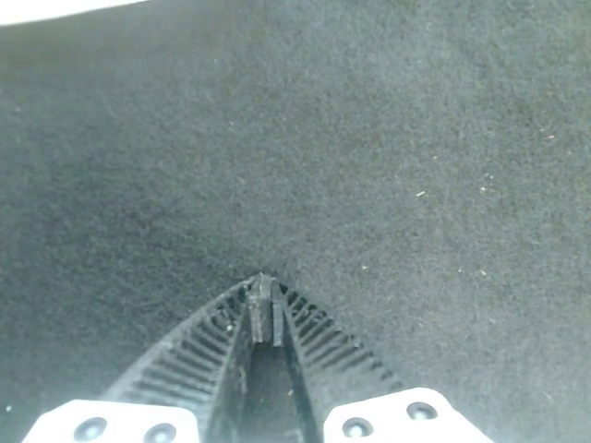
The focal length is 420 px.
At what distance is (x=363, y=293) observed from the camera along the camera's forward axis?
0.410 feet

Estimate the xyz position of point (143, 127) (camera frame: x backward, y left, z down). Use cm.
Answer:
(-12.9, 5.0, -2.9)

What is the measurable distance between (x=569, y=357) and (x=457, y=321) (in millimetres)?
37

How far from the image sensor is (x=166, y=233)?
0.13 metres

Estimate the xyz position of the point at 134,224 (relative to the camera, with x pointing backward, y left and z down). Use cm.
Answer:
(-12.8, 5.3, 0.1)

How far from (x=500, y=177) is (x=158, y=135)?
4.16 inches

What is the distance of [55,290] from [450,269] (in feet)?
0.39

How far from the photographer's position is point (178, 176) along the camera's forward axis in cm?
12.9

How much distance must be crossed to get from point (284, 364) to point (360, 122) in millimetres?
76

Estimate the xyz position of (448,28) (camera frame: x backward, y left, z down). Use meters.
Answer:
(-0.125, -0.042, -0.058)

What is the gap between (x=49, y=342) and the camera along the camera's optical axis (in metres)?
0.13

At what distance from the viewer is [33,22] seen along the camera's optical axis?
12.0 cm

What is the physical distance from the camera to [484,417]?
0.411 ft

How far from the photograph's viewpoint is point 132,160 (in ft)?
0.42

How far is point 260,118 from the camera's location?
127mm

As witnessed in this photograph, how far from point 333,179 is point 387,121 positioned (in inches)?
0.94

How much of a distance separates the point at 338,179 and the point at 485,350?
68 mm

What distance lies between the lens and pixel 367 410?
3.15 inches
